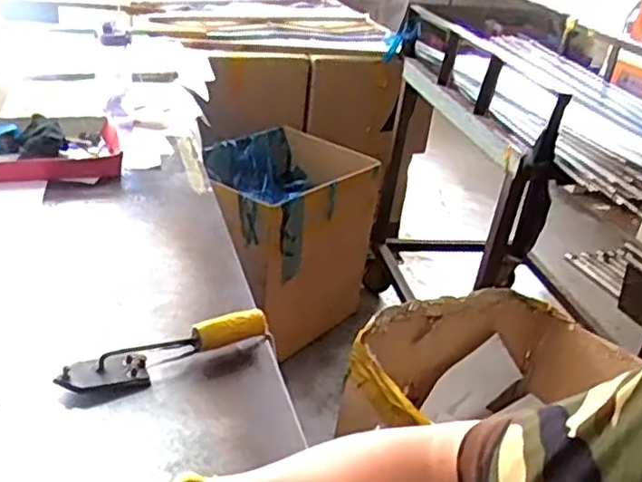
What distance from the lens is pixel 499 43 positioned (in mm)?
2434

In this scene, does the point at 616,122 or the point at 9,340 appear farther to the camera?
the point at 616,122

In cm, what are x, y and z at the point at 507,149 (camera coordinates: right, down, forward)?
(42.6, -20.9, 155.7)

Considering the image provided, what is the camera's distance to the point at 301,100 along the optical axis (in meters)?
2.52

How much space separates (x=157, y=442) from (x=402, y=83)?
1783 millimetres

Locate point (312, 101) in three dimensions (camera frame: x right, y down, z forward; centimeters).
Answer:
(-3.2, -53.0, 254.6)

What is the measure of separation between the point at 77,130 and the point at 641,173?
1.21 m

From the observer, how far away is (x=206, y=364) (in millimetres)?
858

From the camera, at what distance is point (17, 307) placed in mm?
917

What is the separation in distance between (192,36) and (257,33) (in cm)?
30.2

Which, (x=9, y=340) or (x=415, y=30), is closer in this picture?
(x=9, y=340)

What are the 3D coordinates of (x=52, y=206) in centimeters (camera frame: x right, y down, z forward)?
(-49.3, -6.4, 119.9)

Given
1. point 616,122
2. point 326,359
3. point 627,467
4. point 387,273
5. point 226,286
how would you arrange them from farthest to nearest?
point 387,273 → point 326,359 → point 616,122 → point 226,286 → point 627,467

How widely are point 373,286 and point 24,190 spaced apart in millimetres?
1453

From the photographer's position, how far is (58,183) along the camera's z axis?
124.1 centimetres

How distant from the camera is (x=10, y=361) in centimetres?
81.9

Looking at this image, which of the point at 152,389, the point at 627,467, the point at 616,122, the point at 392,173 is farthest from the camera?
the point at 392,173

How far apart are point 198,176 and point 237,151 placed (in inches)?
33.87

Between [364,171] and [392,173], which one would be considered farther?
[392,173]

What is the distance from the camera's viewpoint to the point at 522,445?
1.151ft

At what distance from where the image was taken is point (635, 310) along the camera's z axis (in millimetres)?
1179

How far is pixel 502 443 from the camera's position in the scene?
1.190ft

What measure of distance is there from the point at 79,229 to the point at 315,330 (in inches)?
47.40
